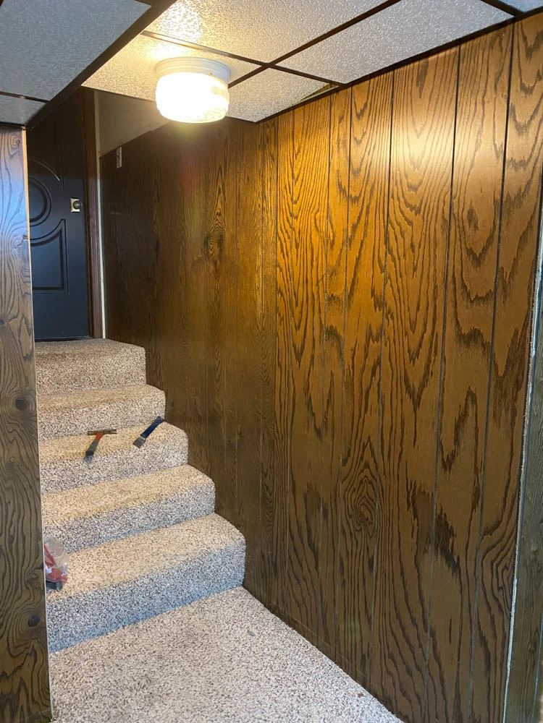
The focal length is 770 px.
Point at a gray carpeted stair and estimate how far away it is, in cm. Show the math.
Pixel: (144, 578)
Edge pixels: (47, 617), (242, 537)
Size in pixels = sqrt((242 - 47)**2 + (617 - 537)**2) = 211 px
Physical size ~ 85.0 cm
Distance = focal length * physical size / size in pixels = 770 * 85.0 / 211 = 310.2 cm
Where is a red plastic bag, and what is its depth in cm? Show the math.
Pixel: (55, 564)
Edge pixels: (52, 537), (58, 589)
Size in pixels = sqrt((58 - 52)**2 + (589 - 537)**2) = 52 px
Physical size ~ 20.2 cm
Distance = focal length * physical size / size in pixels = 770 * 20.2 / 52 = 299.1 cm
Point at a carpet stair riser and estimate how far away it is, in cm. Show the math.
Pixel: (142, 596)
Edge pixels: (48, 630), (244, 560)
Size in pixels = sqrt((244 - 48)**2 + (630 - 560)**2) = 208 px
Physical size ~ 81.9 cm
Distance = focal length * physical size / size in pixels = 770 * 81.9 / 208 = 303.2 cm
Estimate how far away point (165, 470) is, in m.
3.693
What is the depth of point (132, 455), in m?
3.582
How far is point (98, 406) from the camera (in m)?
3.705
